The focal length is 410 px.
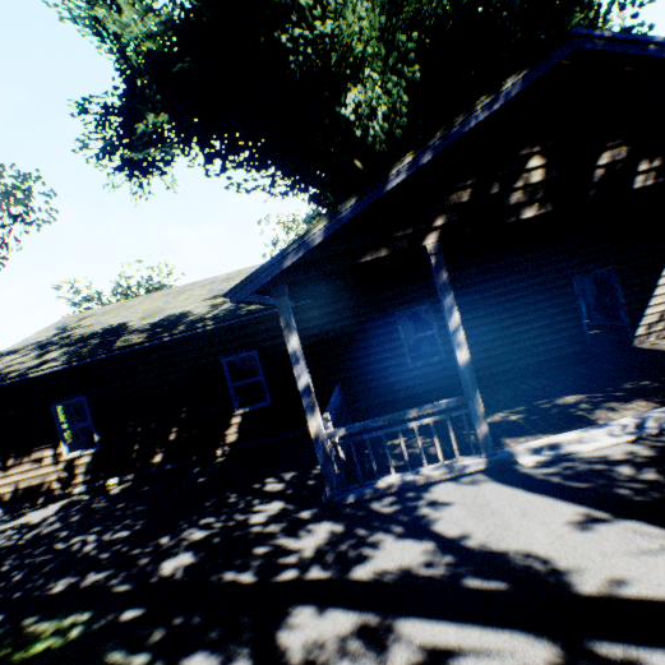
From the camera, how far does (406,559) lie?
4.66m

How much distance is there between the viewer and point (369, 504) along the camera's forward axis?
6.27 m

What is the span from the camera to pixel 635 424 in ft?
19.4

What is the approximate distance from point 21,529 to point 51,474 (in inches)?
79.3

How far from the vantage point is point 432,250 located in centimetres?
615

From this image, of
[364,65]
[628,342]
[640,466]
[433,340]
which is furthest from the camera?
[433,340]

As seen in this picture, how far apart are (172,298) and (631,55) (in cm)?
1395

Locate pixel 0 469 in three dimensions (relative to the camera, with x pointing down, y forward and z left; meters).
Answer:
(3.86, 12.37, 9.33)

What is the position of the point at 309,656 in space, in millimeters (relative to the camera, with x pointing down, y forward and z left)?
(2897, 3725, 188)

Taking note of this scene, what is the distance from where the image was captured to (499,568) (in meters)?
4.04

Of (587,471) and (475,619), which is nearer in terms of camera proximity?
(475,619)

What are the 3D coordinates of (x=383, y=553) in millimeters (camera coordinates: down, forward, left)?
(2650, 4915, -632)

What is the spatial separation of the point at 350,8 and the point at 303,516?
15.4 metres

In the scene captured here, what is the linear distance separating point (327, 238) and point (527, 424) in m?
4.92

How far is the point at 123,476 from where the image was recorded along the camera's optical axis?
11979 millimetres

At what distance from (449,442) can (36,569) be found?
7646 mm

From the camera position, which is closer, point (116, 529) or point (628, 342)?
point (116, 529)

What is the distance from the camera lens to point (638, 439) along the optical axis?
5.74 metres

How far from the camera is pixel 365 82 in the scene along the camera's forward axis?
15.3m

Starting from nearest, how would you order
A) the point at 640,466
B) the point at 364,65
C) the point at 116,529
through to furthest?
the point at 640,466 → the point at 116,529 → the point at 364,65

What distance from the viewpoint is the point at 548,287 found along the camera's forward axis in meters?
10.8

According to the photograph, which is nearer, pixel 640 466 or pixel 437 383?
pixel 640 466

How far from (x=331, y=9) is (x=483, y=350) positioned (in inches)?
491
